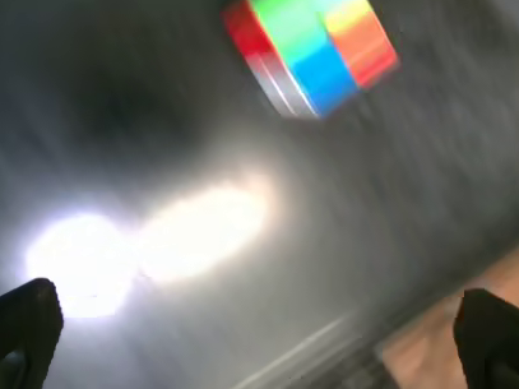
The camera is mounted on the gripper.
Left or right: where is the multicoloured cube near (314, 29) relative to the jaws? Going by the photo, right.
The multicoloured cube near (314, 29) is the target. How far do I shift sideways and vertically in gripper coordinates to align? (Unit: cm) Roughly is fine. The gripper should go 2 centimeters right and 4 centimeters up.
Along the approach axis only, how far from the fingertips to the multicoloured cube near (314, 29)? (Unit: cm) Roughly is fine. The multicoloured cube near (314, 29) is 12 centimeters ahead.
